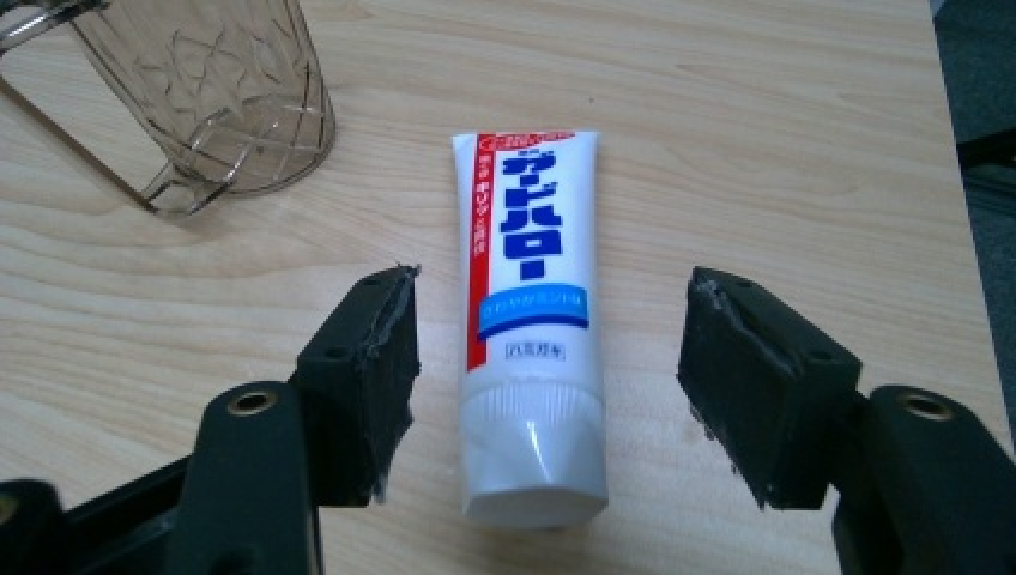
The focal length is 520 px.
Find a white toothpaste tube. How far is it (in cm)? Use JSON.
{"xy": [530, 410], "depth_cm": 12.4}
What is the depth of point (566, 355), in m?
0.132
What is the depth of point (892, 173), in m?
0.214
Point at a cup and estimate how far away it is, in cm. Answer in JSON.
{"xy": [207, 63], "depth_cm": 16.8}
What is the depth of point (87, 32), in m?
0.154
